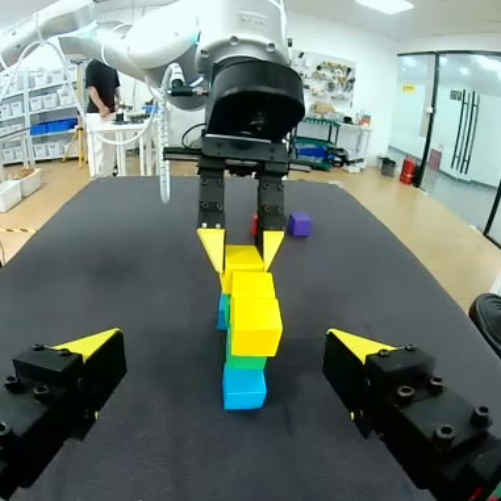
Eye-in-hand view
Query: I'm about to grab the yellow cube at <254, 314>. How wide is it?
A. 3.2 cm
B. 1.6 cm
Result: A
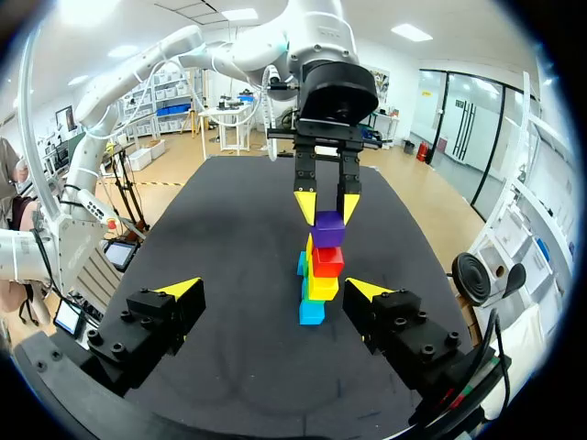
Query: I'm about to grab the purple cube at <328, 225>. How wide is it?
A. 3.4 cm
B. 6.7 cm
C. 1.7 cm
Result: A
